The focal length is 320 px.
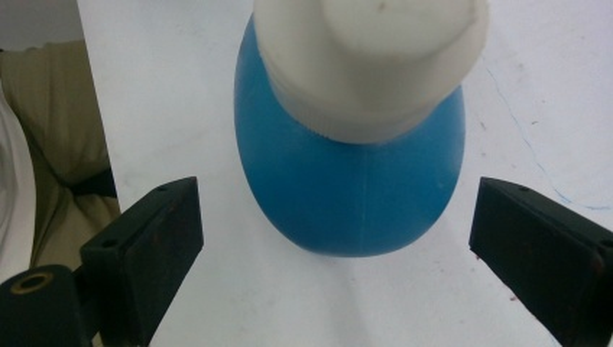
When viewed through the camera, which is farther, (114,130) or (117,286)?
(114,130)

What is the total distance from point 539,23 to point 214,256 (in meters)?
0.32

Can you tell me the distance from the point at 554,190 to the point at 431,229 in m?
0.10

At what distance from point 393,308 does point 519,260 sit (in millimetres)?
151

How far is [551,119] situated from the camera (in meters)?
0.24

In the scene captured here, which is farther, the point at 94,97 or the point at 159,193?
the point at 94,97

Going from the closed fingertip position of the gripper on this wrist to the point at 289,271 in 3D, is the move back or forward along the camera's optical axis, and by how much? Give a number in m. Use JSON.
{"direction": "forward", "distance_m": 0.104}

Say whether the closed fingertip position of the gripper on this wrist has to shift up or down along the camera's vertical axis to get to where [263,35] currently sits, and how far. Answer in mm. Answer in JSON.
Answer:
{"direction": "up", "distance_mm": 25}

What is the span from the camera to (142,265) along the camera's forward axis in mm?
64

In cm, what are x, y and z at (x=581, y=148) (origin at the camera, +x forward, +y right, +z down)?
(23.2, 20.5, -1.8)

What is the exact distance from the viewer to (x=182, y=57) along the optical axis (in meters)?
0.26

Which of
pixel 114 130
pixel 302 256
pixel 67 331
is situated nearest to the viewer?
pixel 67 331

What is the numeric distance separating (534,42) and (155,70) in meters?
0.31

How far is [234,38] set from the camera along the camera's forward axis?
25.9 centimetres

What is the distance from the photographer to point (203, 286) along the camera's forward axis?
0.708 feet

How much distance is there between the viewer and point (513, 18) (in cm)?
25.9

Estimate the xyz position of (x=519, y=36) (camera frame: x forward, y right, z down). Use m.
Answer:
(0.255, 0.174, -0.111)

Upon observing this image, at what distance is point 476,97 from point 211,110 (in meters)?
0.21

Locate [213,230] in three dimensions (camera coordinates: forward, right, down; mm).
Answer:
(224, -66, 41)

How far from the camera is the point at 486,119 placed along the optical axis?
23.9cm

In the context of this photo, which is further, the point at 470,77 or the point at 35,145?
the point at 35,145

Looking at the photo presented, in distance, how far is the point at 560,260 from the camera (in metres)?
0.06

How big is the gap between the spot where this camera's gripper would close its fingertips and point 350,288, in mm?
126

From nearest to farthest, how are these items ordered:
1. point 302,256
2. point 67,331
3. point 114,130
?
point 67,331
point 302,256
point 114,130

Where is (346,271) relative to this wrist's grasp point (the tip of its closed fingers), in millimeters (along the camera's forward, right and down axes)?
(103, 19, 61)

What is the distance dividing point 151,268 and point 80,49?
1.422 ft

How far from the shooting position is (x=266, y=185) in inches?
2.50
